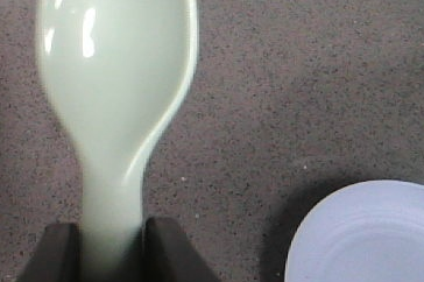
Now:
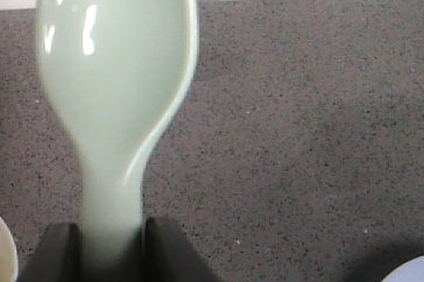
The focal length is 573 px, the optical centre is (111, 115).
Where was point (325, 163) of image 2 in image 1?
[268, 107]
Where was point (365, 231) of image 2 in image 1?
[304, 167]
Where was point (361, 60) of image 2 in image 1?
[306, 13]
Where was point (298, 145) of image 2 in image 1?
[243, 91]
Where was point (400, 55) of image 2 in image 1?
[343, 8]
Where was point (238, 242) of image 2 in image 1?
[183, 179]
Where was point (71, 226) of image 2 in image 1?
on the gripper
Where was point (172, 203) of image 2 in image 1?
hidden
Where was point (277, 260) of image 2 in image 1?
[220, 194]
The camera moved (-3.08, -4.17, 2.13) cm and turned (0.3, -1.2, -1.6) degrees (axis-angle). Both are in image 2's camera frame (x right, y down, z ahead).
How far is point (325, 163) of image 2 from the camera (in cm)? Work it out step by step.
Match in image 1: (268, 107)
Lens distortion: small
Without the rotation = (268, 107) rotated by (-0.3, 1.2, 1.6) degrees = (281, 115)
Disparity in y = 115 - 163 = -48 px
Pixels from centre = 115 - 115 = 0 px
Depth = (focal length * move down - pixels from centre * move ahead) / disparity = (573 * (-4.17) - 0 * 2.13) / (-48) = (-2389.41 - 0) / (-48) = -2389.41 / (-48) = 49.8 cm
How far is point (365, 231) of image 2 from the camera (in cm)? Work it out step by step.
Match in image 1: (304, 167)
Lens distortion: small
Without the rotation = (304, 167) rotated by (-0.3, 1.2, 1.6) degrees = (316, 176)
Disparity in y = 176 - 231 = -55 px
Pixels from centre = 176 - 115 = 61 px
Depth = (focal length * move down - pixels from centre * move ahead) / disparity = (573 * (-4.17) - 61 * 2.13) / (-55) = (-2389.41 - 129.93) / (-55) = -2519.34 / (-55) = 45.8 cm
